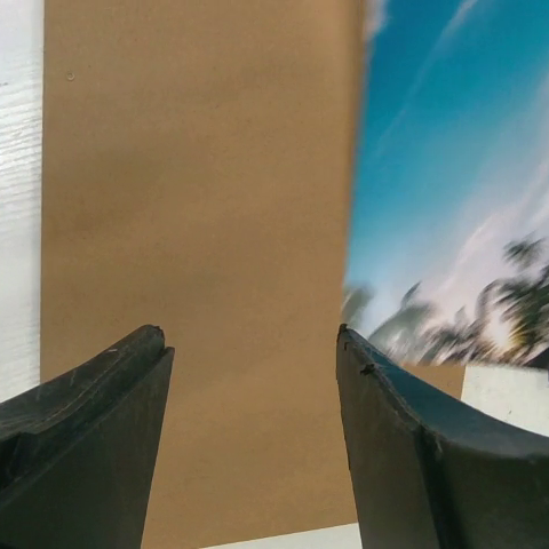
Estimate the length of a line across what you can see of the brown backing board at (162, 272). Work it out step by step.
True span ≈ 18.4 cm
Endpoints: (42, 271), (341, 275)
Span in the image = √((341 − 42)² + (275 − 271)²) = 299 px
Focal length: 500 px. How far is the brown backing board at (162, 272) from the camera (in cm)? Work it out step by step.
Depth = focal length × true span / span in the image = 500 × 18.4 / 299 = 30.8 cm
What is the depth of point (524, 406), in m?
0.424
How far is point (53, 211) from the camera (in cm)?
26.7
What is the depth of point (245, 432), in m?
0.333
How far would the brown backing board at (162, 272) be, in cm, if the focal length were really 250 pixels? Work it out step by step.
Depth = focal length × true span / span in the image = 250 × 18.4 / 299 = 15.4 cm
